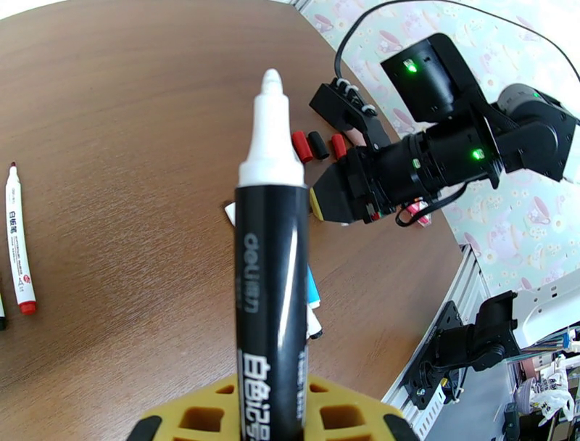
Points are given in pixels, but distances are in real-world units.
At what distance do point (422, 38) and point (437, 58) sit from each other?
478mm

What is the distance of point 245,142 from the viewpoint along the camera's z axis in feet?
1.102

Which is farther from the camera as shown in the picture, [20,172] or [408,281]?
[408,281]

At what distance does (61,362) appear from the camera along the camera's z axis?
0.545 feet

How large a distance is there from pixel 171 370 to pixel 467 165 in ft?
0.929

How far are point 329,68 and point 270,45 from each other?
0.135 metres

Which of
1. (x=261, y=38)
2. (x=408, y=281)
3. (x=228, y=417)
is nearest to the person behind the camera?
(x=228, y=417)

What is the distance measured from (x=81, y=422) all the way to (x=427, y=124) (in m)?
0.740

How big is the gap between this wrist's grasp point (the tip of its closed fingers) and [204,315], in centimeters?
16.6

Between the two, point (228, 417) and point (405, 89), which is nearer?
point (228, 417)

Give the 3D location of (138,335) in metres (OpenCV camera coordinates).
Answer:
(-0.106, 0.081, 0.208)

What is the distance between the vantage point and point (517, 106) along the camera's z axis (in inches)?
6.06

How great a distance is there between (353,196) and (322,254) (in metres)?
0.084

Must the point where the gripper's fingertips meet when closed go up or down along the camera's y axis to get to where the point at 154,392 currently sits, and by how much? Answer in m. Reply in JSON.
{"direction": "down", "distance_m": 0.076}

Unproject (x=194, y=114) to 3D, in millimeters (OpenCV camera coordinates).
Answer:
(-89, -127, 314)

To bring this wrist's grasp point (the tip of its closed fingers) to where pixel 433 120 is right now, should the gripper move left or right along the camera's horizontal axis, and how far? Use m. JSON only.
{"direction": "right", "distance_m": 0.119}

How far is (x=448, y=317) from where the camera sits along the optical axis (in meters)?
0.421

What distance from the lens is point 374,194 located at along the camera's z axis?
25.0 cm

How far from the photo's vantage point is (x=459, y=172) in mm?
209

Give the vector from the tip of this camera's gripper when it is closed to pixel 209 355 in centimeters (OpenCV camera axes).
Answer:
(-5.6, 5.4, 14.2)

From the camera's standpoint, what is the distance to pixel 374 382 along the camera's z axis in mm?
306

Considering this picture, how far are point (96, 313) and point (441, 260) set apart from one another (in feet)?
1.696

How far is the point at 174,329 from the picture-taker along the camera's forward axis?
0.739 feet

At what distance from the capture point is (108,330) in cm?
19.7

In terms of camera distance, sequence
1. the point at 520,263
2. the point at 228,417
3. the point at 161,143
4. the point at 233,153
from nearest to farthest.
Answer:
the point at 228,417 < the point at 161,143 < the point at 233,153 < the point at 520,263

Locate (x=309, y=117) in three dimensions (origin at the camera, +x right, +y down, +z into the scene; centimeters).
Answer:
(5.0, -16.1, 41.9)

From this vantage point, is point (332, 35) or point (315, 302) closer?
point (315, 302)
